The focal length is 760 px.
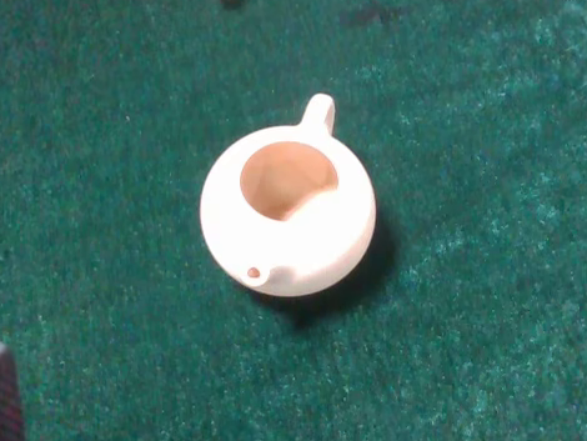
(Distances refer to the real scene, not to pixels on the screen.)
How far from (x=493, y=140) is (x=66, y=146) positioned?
0.802ft

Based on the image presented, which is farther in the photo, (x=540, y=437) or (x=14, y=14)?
(x=14, y=14)

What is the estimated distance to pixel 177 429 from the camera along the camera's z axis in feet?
1.134

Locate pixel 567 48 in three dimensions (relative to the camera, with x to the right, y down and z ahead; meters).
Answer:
(0.174, -0.109, 0.482)

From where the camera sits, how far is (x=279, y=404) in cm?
35.3

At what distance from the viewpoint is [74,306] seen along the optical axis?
0.376 meters

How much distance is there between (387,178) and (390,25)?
4.67 inches

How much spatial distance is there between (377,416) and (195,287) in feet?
0.358

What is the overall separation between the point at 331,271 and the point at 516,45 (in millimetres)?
222

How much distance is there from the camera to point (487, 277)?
0.393 m

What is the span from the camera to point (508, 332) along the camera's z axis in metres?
0.377

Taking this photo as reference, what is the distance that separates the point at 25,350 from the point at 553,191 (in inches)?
11.34

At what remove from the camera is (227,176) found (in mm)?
361

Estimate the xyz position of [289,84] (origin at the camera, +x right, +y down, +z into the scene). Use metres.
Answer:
(-0.003, -0.082, 0.457)

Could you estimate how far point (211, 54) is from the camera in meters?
0.467

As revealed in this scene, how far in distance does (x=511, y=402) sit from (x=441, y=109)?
17.9 cm

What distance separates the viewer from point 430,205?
41.6 centimetres

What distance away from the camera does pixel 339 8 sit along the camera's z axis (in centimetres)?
49.1

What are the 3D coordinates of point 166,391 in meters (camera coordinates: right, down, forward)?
(-0.058, 0.079, 0.354)
